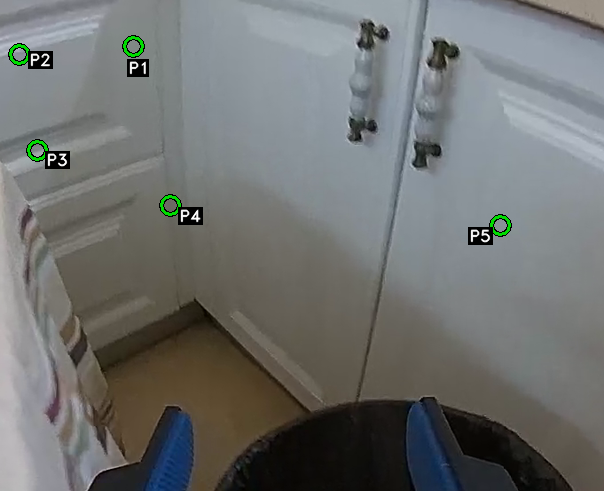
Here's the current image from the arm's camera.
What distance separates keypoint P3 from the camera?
Keypoint P3 sits about 659mm away.

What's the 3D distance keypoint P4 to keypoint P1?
The distance is about 278mm.

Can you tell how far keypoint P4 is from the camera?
Close to 868mm.

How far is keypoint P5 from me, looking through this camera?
It's about 453mm away.

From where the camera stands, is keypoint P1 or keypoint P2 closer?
The nearer one is keypoint P2.

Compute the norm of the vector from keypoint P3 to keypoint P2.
Around 136mm, point to point.

